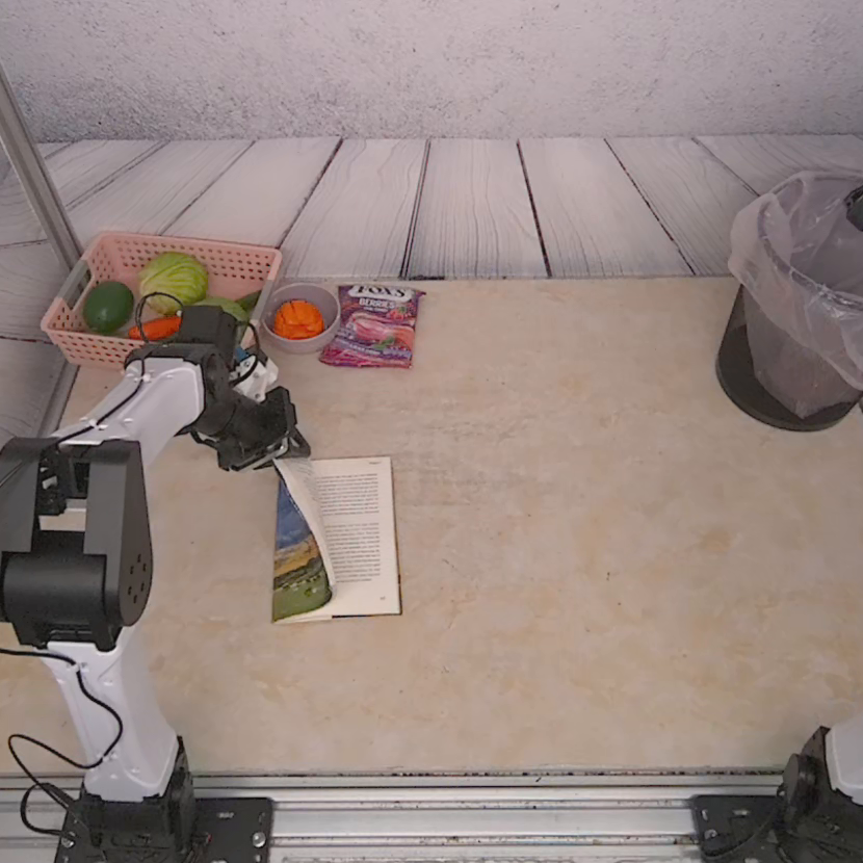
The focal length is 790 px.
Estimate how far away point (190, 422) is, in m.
0.71
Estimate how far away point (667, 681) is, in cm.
84.7
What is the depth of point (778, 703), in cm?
83.3
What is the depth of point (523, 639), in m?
0.88
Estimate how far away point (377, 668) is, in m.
0.85
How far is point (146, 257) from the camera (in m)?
1.22
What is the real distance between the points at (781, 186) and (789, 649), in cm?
54.1
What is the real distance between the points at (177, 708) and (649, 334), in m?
0.80
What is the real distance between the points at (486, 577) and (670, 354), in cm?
44.5
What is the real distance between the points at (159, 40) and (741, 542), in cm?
94.3
